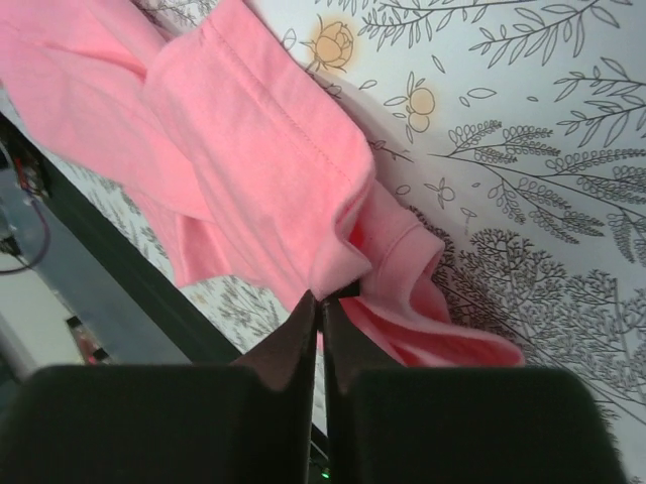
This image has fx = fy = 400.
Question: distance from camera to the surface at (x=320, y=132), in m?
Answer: About 0.162 m.

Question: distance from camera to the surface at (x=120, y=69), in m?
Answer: About 0.244 m.

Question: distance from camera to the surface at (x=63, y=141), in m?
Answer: About 0.351 m.

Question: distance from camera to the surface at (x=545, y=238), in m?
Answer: About 0.140 m.

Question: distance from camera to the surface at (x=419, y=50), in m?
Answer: About 0.139 m.

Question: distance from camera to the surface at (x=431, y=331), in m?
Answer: About 0.147 m.

